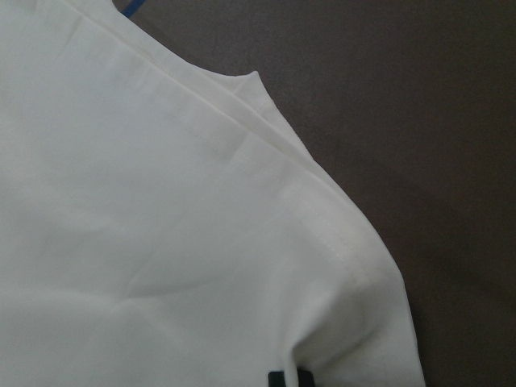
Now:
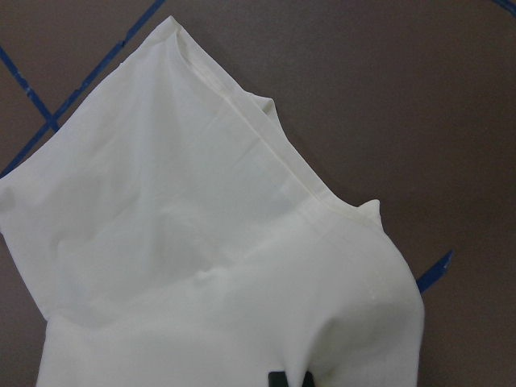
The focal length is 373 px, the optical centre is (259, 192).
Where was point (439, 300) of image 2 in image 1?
out of view
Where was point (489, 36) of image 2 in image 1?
out of view
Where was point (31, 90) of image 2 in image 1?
out of view
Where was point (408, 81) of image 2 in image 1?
out of view
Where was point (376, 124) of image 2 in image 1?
out of view
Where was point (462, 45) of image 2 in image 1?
out of view
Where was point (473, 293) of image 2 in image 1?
out of view
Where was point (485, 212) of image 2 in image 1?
out of view
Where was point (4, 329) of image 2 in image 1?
out of view
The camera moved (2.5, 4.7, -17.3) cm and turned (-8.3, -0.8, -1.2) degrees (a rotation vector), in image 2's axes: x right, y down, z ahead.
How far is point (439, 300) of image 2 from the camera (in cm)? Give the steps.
Match in image 1: out of view, so can't triangulate
Estimated depth ≈ 29.5 cm
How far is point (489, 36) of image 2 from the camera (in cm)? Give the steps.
Match in image 1: out of view, so can't triangulate
Estimated depth ≈ 31.3 cm
